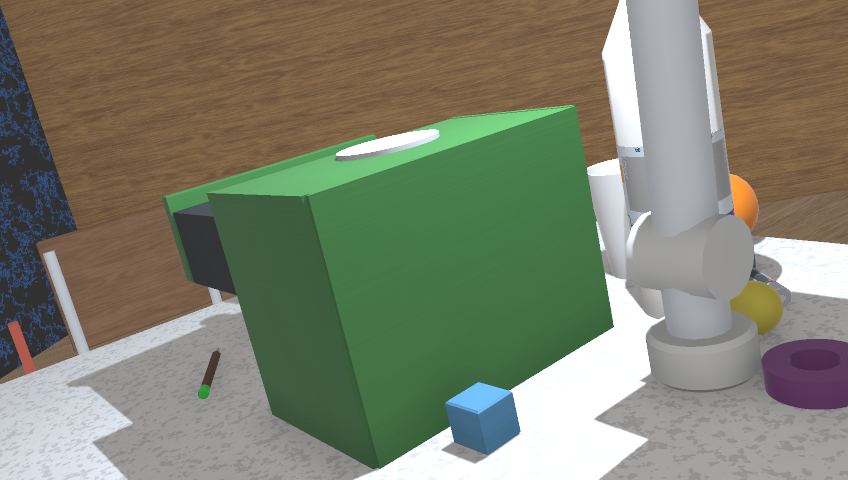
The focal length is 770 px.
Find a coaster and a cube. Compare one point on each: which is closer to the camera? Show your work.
Coaster: at (387, 145), depth ≈ 61.9 cm
Cube: at (483, 417), depth ≈ 51.2 cm
Compare the depths: 51.2 < 61.9
Closer: cube
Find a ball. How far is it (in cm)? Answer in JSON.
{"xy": [759, 305], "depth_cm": 57.9}
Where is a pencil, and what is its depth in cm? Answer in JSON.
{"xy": [209, 375], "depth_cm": 75.8}
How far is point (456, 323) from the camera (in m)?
0.57
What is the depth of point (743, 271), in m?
0.53
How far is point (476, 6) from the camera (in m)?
3.81
